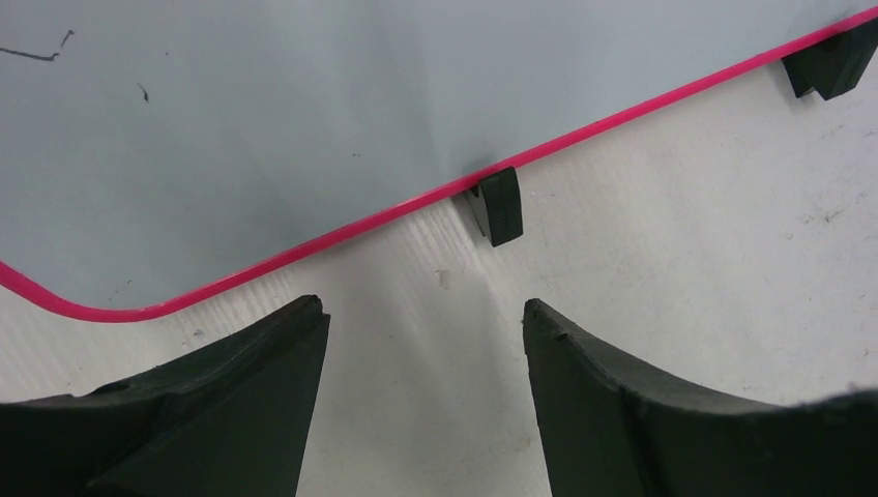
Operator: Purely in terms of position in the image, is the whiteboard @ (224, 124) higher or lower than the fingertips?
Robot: higher
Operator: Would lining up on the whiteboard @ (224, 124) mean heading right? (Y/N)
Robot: N
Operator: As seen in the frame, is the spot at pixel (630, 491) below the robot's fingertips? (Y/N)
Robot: Y
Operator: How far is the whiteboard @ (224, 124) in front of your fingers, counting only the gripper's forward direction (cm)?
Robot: 1.7 centimeters
